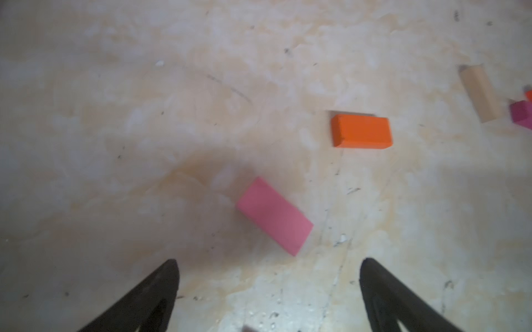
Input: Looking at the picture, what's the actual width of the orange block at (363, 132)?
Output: Roughly 3.1 centimeters.
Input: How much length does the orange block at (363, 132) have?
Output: Roughly 6.3 centimeters.
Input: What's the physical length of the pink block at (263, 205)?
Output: Roughly 6.1 centimeters.
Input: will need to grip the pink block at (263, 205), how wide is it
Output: Roughly 2.9 centimeters.
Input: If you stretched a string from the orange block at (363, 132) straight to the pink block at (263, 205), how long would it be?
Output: Roughly 12.0 centimeters.
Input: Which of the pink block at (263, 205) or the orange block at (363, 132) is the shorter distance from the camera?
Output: The pink block.
